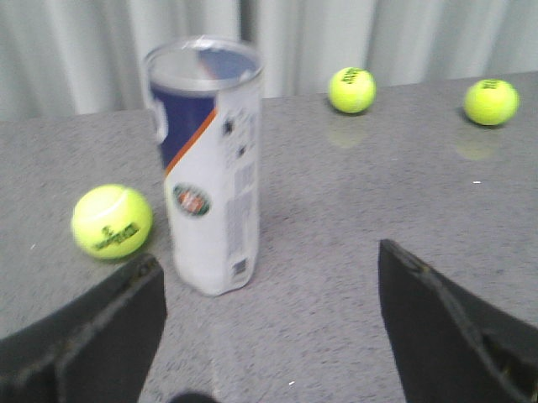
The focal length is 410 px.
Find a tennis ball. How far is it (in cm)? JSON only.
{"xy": [113, 216], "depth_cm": 35.4}
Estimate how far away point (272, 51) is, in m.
0.619
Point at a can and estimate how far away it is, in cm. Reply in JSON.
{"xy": [213, 222], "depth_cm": 29.8}
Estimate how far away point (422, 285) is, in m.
0.090
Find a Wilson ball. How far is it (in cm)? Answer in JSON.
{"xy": [492, 100], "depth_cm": 58.3}
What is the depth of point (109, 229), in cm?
35.3
